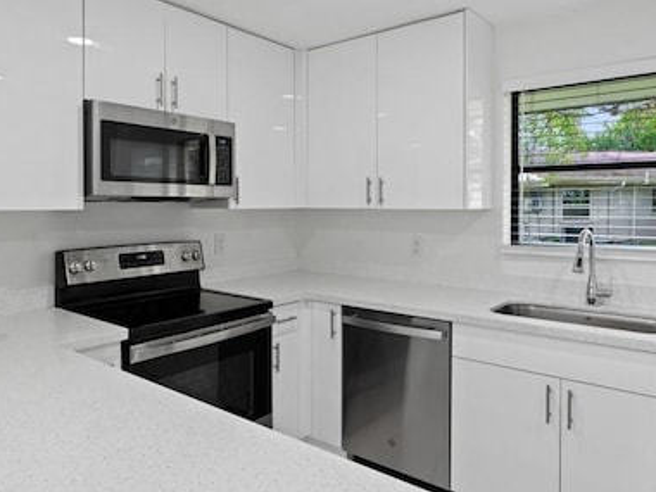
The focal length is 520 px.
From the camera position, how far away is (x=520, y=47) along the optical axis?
2.56 meters

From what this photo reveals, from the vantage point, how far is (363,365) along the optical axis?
2512 mm

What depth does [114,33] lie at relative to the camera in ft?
6.83

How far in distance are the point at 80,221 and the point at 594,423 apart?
227 cm

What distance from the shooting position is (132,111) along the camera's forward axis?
211cm

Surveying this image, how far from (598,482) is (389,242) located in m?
1.61

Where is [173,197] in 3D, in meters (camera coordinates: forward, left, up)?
(2.31, 0.68, 0.22)

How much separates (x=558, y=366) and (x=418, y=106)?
134cm

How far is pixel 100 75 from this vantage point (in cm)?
205

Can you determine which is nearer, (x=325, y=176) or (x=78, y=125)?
(x=78, y=125)

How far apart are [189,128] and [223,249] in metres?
0.94

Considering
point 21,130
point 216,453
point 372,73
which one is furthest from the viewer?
point 372,73

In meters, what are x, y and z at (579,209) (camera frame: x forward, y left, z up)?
(2.50, -1.22, 0.18)

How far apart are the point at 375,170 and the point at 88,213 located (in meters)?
1.40

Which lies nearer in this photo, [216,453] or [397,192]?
[216,453]

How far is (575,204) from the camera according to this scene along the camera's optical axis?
2.51 m

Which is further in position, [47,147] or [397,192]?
[397,192]

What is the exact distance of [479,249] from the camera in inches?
109

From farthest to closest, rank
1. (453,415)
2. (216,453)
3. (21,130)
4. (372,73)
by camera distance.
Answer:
1. (372,73)
2. (453,415)
3. (21,130)
4. (216,453)

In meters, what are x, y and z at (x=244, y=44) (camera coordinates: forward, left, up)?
(2.66, 0.43, 1.05)

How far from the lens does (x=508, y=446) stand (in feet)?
6.94

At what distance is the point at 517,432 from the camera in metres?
2.09

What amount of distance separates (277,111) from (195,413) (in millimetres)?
2049
